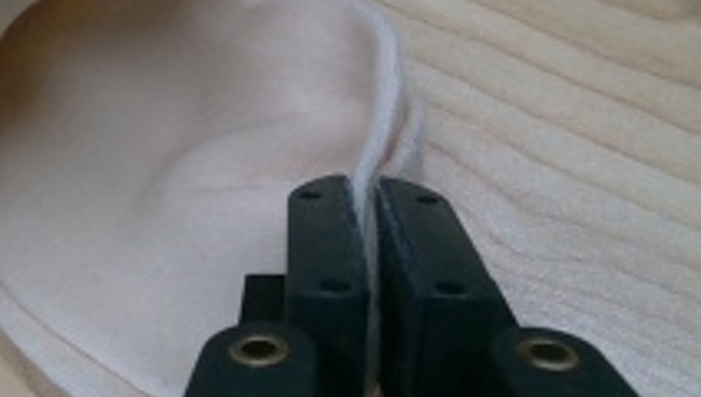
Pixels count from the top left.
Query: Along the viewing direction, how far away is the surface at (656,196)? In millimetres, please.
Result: 127 mm.
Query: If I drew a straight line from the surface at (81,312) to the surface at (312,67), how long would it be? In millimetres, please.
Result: 56 mm.
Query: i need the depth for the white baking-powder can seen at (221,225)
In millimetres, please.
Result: Not in the image.
